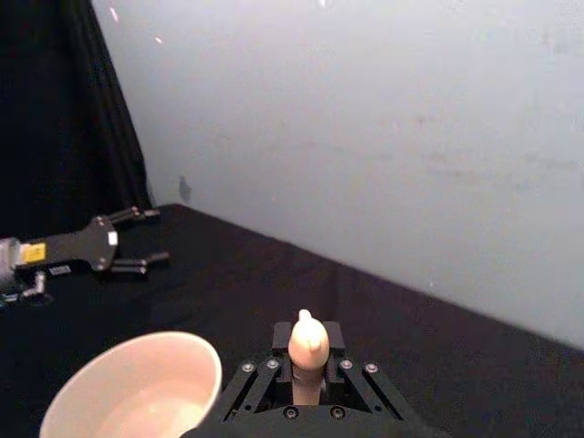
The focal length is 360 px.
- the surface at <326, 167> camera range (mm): 515
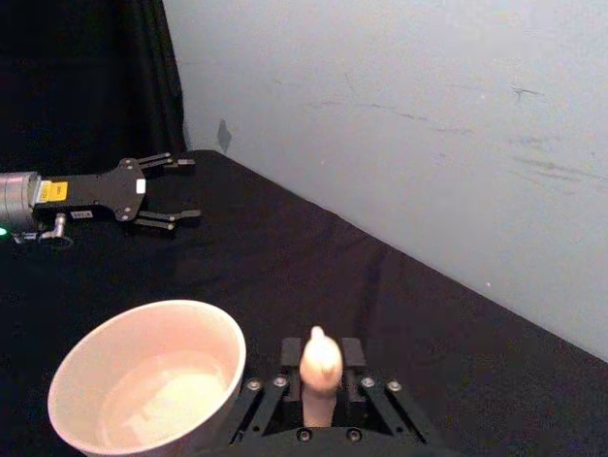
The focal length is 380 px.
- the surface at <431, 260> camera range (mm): 480
